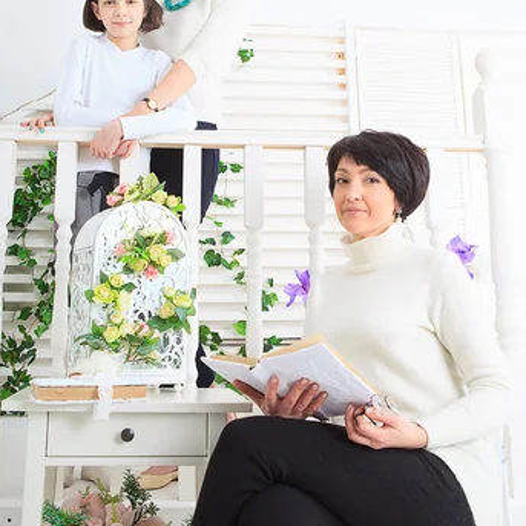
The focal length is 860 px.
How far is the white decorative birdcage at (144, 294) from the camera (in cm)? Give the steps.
Opposite edges: (138, 201), (138, 377)
Physical size: about 34.9 cm
Apparent size = 377 - 201 = 176 px
Depth = focal length * physical size / apparent size = 860 * 34.9 / 176 = 170.5 cm
